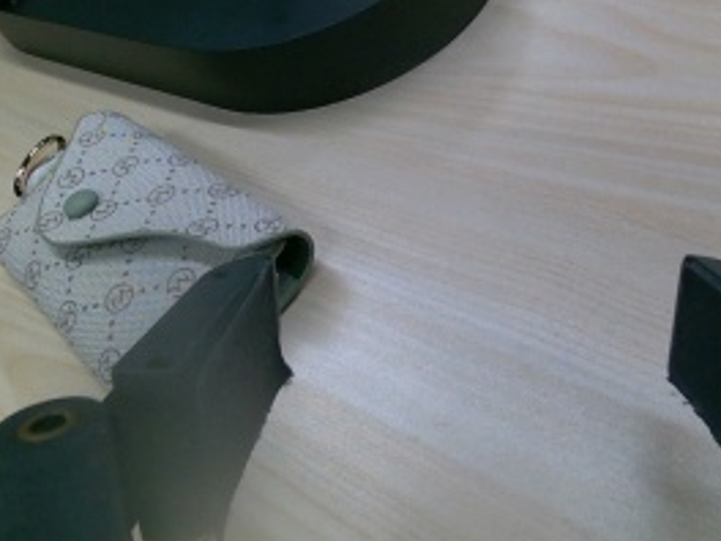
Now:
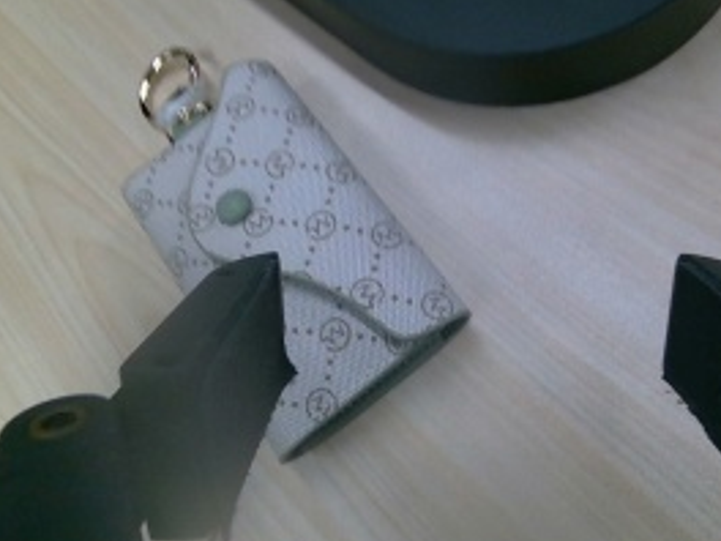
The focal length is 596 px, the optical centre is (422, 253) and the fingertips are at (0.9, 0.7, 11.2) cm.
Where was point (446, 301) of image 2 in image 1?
[280, 223]
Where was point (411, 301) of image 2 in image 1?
[244, 226]
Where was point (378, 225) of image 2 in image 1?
[215, 185]
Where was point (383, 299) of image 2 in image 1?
[218, 228]
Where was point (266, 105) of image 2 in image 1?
[114, 132]
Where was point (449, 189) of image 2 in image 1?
[292, 171]
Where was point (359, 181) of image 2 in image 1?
[199, 165]
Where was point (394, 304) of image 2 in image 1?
[227, 229]
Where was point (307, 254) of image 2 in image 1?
[147, 216]
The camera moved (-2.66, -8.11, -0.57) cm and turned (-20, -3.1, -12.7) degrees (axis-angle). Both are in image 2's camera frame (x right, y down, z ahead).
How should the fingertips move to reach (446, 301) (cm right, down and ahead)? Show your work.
Same point in image 1: (280, 223)
Lens distortion: small
Without the rotation = (280, 223) rotated by (20, 3.1, 12.7) degrees = (337, -26)
Disparity in y = -26 - 301 = -327 px
Pixels from centre = -26 - 253 = -279 px
Depth = (focal length * move down - pixels from centre * move ahead) / disparity = (596 * (-8.11) - (-279) * (-0.57)) / (-327) = (-4833.56 - 159.03) / (-327) = -4992.59 / (-327) = 15.3 cm
Right of the camera = (x - centre x) * depth / focal length = (446 - 422) * 15.3 / 596 = 0.6 cm
Down from the camera = (y - centre y) * depth / focal length = (301 - 253) * 15.3 / 596 = 1.2 cm
Offset = (right, down, depth) - fingertips = (0.6, 1.2, 15.3) - (0.9, 0.7, 11.2) = (-0.3, 0.5, 4.1) cm
Would closing now pinch that exact spot? no
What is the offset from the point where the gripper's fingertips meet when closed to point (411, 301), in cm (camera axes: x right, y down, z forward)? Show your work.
Same point in image 1: (244, 226)
Lens distortion: small
Without the rotation = (244, 226) rotated by (20, 3.1, 12.7) degrees = (299, -31)
Disparity in y = -31 - 301 = -332 px
Pixels from centre = -31 - 253 = -284 px
Depth = (focal length * move down - pixels from centre * move ahead) / disparity = (596 * (-8.11) - (-284) * (-0.57)) / (-332) = (-4833.56 - 161.88) / (-332) = -4995.44 / (-332) = 15.0 cm
Right of the camera = (x - centre x) * depth / focal length = (411 - 422) * 15.0 / 596 = -0.3 cm
Down from the camera = (y - centre y) * depth / focal length = (301 - 253) * 15.0 / 596 = 1.2 cm
Offset = (right, down, depth) - fingertips = (-0.3, 1.2, 15.0) - (0.9, 0.7, 11.2) = (-1.2, 0.5, 3.8) cm
Would closing now pinch that exact spot? no
